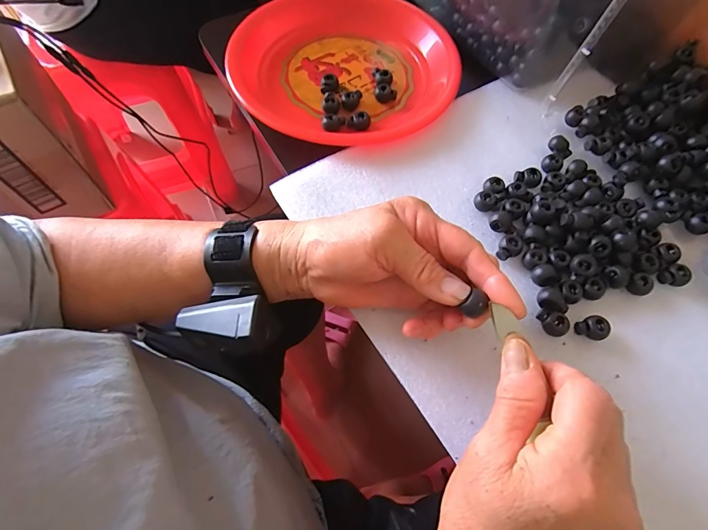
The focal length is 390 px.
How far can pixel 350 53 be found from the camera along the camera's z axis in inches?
16.72

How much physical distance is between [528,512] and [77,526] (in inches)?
7.83

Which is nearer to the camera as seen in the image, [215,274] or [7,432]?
[7,432]

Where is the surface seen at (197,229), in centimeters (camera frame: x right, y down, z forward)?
(-11.5, -2.6, 28.6)

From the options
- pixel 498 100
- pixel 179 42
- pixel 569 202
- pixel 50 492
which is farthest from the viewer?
pixel 179 42

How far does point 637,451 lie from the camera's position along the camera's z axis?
9.96 inches

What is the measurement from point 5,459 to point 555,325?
31.8 cm

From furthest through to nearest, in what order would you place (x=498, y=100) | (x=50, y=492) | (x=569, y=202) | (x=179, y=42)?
(x=179, y=42) > (x=498, y=100) > (x=569, y=202) > (x=50, y=492)

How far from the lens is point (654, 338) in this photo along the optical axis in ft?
0.930

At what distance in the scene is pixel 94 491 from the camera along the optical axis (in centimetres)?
18.4

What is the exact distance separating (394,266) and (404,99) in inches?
9.53

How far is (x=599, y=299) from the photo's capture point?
0.967 ft

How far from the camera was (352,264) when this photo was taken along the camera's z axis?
23.6 cm

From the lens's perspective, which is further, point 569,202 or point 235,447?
point 569,202

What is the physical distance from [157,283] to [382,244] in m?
0.170

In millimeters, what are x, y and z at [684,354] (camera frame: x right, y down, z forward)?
(240, 65, 281)

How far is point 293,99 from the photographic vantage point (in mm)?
388

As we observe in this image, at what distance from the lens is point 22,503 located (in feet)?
0.532

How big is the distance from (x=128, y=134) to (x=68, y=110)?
620 mm

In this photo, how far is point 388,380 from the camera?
94.1 centimetres

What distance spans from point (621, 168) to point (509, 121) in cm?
10.6

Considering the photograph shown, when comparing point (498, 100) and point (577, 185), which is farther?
point (498, 100)

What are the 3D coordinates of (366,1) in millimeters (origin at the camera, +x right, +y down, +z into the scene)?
(14, -298, 436)
